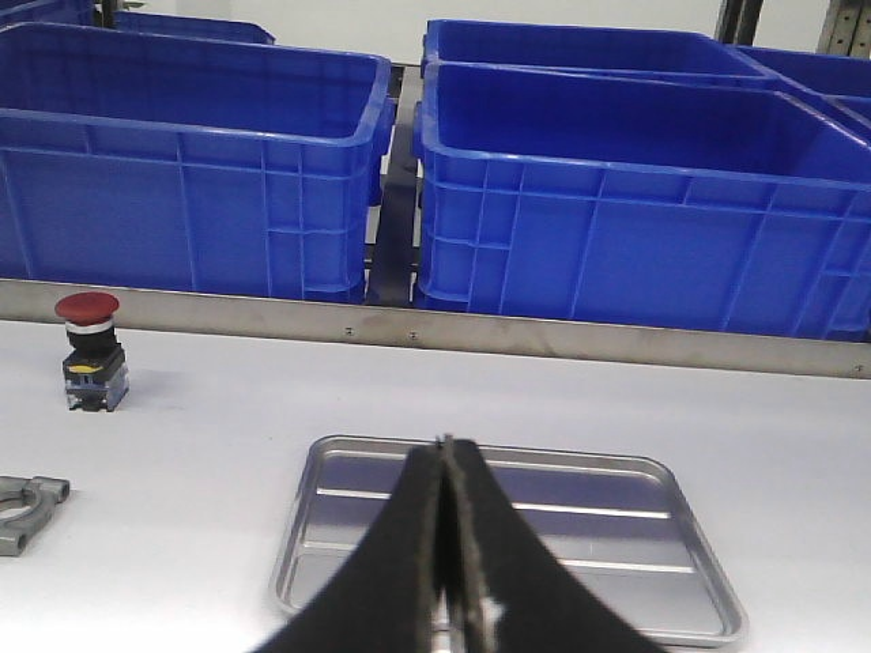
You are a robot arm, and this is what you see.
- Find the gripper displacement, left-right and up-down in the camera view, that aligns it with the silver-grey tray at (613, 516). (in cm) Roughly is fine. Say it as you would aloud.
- eleven centimetres right, nineteen centimetres down
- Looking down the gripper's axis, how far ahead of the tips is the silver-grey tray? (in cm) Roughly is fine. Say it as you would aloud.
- twenty-four centimetres
